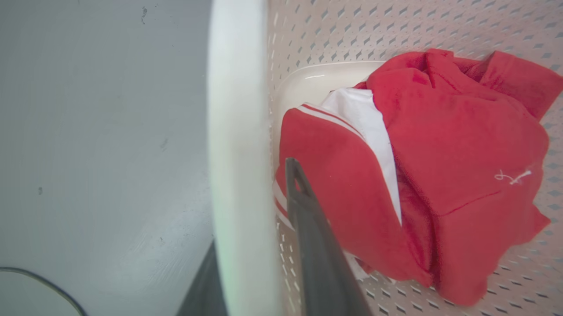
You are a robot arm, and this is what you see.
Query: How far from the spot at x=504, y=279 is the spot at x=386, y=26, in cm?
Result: 24.3 cm.
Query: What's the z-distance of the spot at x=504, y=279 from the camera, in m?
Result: 0.168 m.
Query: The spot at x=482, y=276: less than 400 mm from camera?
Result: Yes.
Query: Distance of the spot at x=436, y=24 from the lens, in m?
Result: 0.189 m.
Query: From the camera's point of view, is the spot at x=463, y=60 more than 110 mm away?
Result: Yes.
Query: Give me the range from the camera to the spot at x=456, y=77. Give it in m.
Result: 0.197 m.
